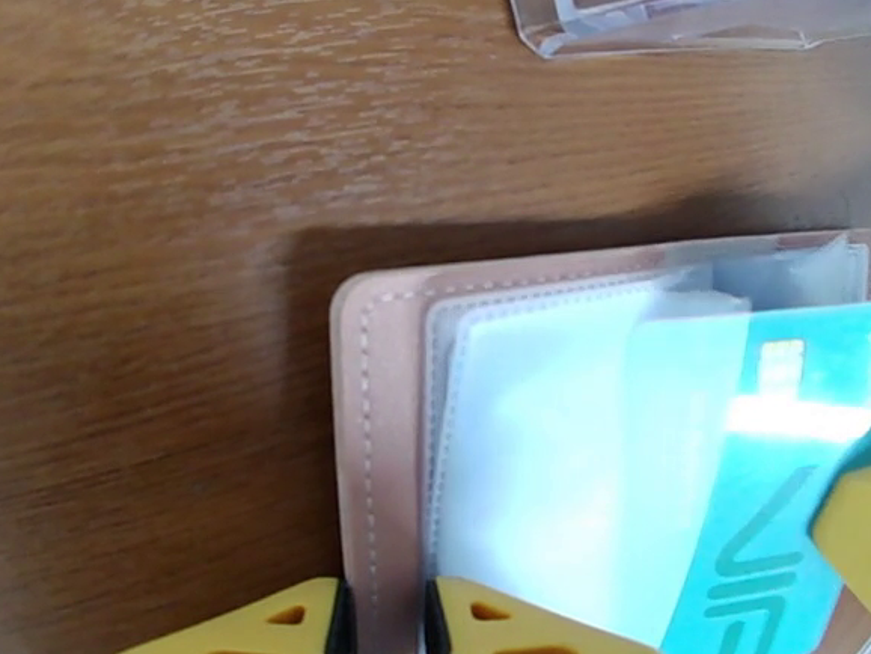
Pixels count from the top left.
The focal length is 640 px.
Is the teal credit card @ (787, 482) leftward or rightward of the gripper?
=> Right
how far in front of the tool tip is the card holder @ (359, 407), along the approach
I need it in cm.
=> About 0.8 cm
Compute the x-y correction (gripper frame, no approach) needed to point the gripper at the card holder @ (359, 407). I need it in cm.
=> Left by 0.7 cm, then up by 3.1 cm
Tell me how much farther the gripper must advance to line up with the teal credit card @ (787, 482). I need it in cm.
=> About 0.8 cm
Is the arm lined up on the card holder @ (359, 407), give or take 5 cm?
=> Yes
